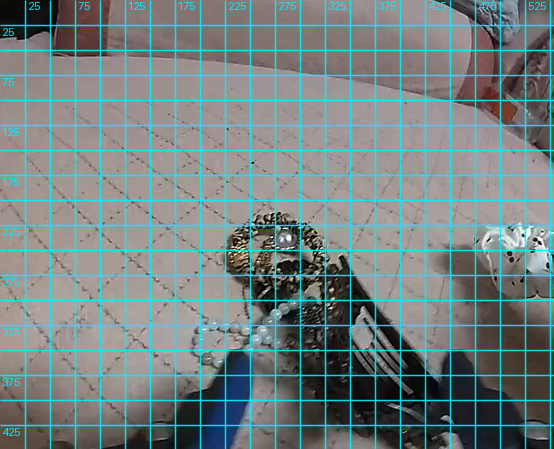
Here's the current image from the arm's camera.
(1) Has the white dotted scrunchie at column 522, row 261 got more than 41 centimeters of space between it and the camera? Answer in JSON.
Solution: {"estimate": false}
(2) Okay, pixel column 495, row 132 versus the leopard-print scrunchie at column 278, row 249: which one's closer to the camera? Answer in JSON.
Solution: {"estimate": "leopard-print scrunchie at column 278, row 249"}
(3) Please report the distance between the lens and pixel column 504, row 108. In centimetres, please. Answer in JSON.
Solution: {"estimate_cm": 60.8}
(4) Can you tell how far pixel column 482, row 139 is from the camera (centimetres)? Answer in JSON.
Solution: {"estimate_cm": 50.4}
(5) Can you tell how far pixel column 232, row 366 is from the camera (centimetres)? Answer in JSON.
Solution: {"estimate_cm": 10.4}
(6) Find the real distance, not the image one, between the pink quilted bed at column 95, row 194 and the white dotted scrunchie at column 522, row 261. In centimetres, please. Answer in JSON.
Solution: {"estimate_cm": 29.2}
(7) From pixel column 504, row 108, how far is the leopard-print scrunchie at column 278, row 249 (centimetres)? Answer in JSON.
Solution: {"estimate_cm": 62.6}
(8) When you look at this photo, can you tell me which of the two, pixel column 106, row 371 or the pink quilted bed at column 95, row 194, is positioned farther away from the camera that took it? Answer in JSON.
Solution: {"estimate": "pink quilted bed at column 95, row 194"}
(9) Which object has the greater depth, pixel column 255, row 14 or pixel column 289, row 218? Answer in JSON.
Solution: {"estimate": "pixel column 255, row 14"}
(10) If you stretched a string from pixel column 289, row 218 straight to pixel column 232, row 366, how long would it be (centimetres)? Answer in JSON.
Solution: {"estimate_cm": 14.3}
